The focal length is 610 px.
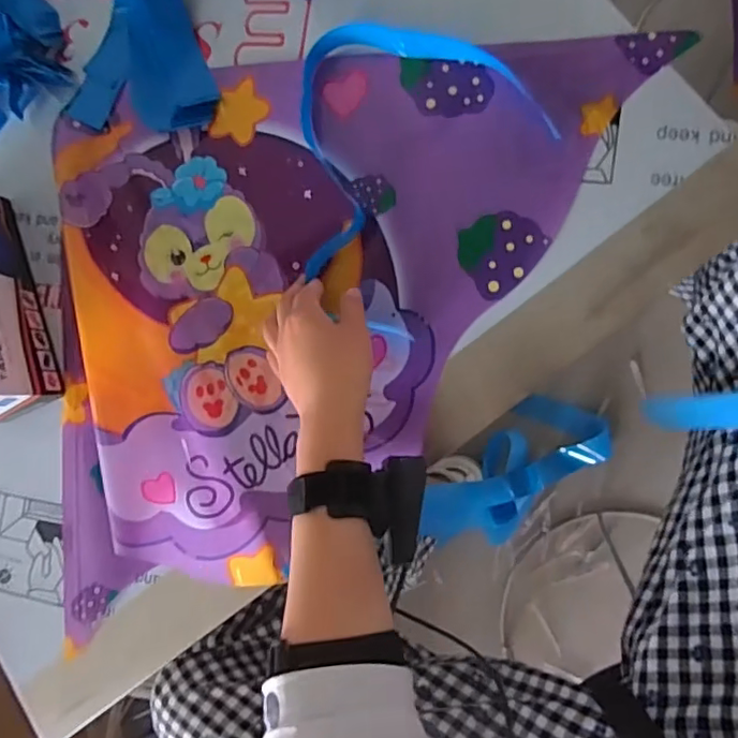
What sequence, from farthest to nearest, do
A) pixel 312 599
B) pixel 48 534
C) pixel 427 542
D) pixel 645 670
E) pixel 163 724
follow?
pixel 427 542 → pixel 48 534 → pixel 163 724 → pixel 645 670 → pixel 312 599

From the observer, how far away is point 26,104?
62.3cm

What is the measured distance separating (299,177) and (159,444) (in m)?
0.264

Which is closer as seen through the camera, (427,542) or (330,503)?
(330,503)

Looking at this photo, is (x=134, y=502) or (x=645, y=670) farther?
(x=134, y=502)

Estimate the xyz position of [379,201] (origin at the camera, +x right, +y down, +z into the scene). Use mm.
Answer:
(10, -148, 527)

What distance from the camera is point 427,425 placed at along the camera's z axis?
0.510 m

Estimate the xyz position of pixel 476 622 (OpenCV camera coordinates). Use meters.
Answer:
(0.169, 0.389, 0.950)

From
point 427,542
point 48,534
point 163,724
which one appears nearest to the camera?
point 163,724

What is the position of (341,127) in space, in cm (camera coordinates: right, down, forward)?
(-2.3, -21.8, 53.9)

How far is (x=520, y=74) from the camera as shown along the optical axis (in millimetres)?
495

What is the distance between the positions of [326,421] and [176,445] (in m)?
0.194

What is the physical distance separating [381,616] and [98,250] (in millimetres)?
408

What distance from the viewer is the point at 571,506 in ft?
3.011

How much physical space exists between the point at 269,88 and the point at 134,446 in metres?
0.343

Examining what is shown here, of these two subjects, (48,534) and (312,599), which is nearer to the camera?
(312,599)

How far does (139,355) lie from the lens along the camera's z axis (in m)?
0.553

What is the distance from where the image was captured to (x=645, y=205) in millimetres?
468

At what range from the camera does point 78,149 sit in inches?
23.31

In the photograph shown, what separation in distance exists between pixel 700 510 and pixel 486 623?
0.558 metres

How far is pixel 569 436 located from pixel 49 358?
69.7 centimetres

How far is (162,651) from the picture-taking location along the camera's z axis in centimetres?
63.8

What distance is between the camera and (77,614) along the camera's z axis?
1.911 ft
